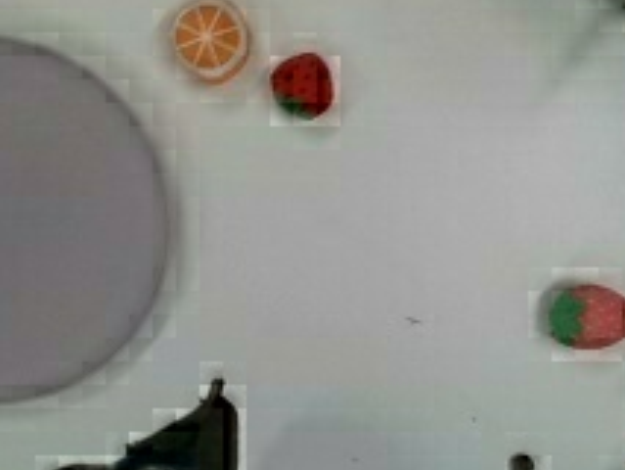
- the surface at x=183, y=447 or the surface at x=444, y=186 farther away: The surface at x=444, y=186
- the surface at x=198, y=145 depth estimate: 59.9 cm
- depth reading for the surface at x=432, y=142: 61.9 cm
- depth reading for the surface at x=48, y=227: 57.9 cm
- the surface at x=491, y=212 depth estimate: 61.6 cm
